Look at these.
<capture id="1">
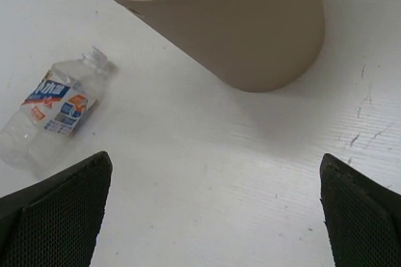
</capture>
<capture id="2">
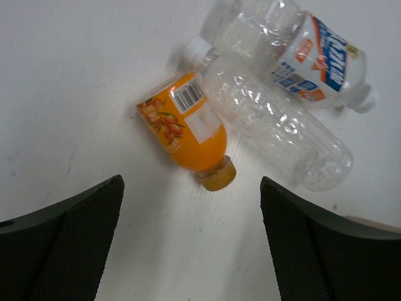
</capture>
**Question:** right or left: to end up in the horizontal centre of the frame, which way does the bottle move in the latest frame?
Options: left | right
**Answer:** left

